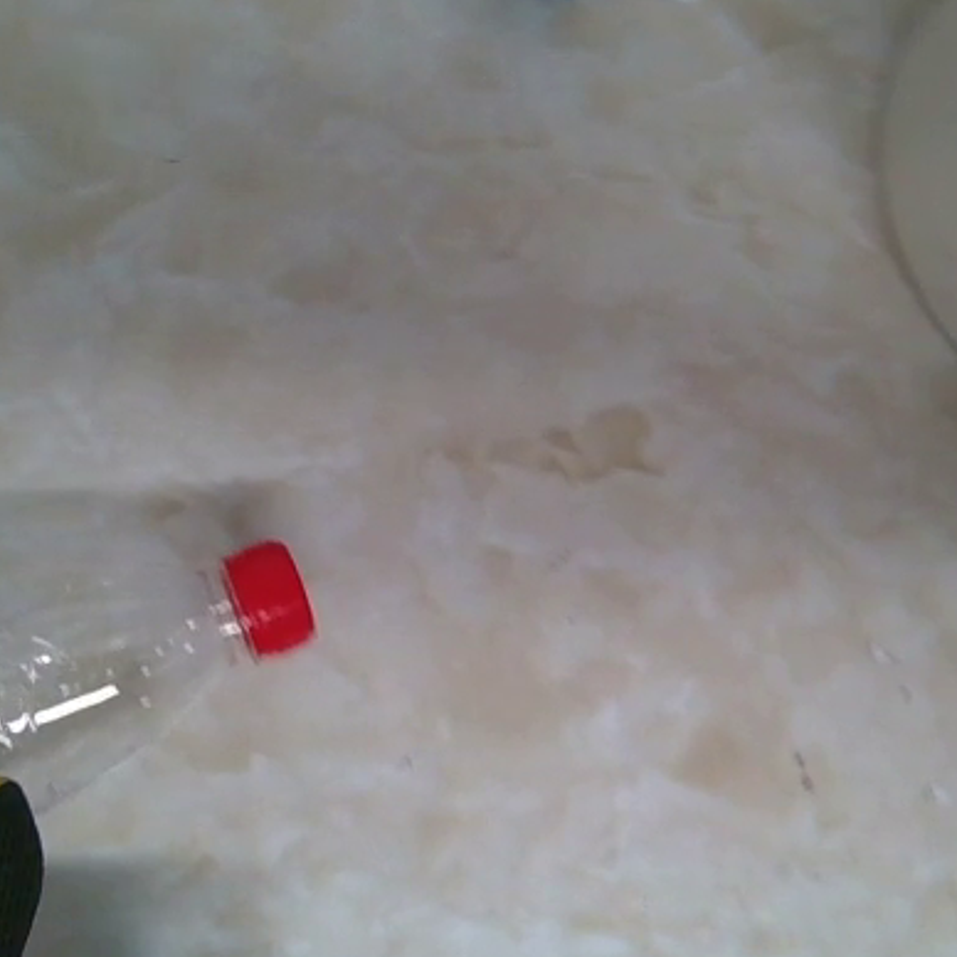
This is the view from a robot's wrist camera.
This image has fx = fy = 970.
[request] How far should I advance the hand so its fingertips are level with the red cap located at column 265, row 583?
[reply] 15.6 cm.
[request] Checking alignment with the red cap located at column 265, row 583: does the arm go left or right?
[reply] Left.
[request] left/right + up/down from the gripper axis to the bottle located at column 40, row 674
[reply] Left: 12.6 cm and down: 8.7 cm.
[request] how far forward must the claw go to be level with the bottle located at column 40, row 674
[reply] 13.7 cm.
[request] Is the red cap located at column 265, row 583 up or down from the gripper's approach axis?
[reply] Down.
